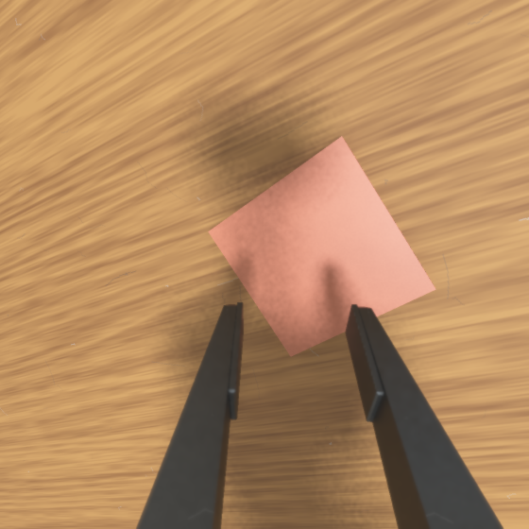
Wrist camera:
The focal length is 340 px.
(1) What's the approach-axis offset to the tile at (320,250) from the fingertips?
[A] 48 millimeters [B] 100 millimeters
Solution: A
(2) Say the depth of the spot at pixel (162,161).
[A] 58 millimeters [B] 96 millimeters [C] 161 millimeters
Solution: C
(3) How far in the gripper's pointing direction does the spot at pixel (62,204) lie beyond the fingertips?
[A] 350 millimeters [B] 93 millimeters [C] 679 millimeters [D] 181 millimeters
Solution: B
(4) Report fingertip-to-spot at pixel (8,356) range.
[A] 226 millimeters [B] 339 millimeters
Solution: A
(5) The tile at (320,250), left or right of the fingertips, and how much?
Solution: right: 14 millimeters
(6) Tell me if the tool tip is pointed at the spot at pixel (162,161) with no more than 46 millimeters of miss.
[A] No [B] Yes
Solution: A
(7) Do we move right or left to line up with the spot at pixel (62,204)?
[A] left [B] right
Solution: A
